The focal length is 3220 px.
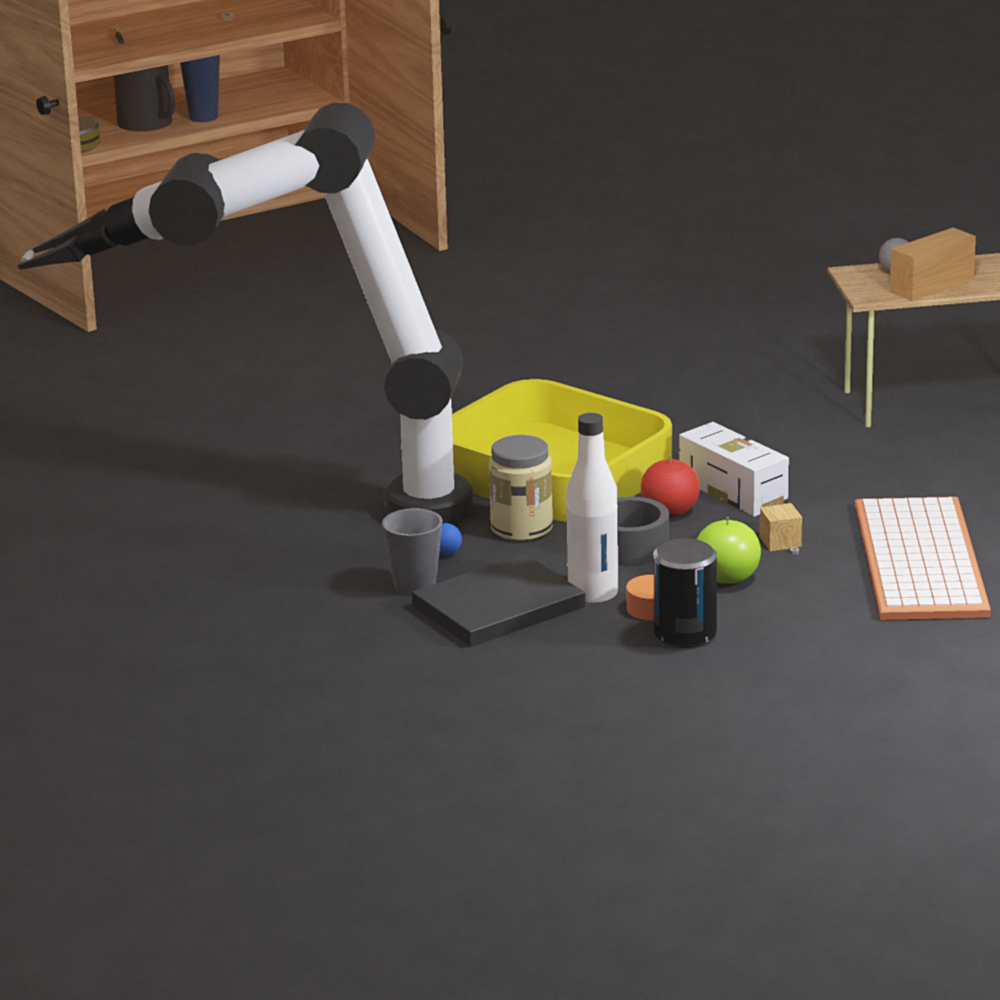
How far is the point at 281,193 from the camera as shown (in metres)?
3.87

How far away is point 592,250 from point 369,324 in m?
0.42

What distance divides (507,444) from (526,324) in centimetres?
66.3

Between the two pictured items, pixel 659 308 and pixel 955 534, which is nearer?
pixel 955 534

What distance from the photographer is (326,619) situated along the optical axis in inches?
151.65

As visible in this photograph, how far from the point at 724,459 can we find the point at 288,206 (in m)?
1.26

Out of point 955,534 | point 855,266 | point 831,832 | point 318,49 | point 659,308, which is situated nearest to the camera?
point 831,832

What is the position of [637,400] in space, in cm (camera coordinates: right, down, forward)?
(18.8, -13.6, 439.6)

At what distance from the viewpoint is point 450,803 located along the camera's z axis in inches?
136.57

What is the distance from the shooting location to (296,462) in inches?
167.19

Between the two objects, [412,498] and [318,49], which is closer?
[412,498]

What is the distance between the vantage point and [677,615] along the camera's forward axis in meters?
3.75

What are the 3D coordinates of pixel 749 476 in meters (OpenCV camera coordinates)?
(0.314, -0.030, 4.052)

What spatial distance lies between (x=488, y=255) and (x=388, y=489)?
88.5 centimetres

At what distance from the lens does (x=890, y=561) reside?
3.91m

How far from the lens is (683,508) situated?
13.292 feet

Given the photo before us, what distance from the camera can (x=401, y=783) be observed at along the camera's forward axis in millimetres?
3509
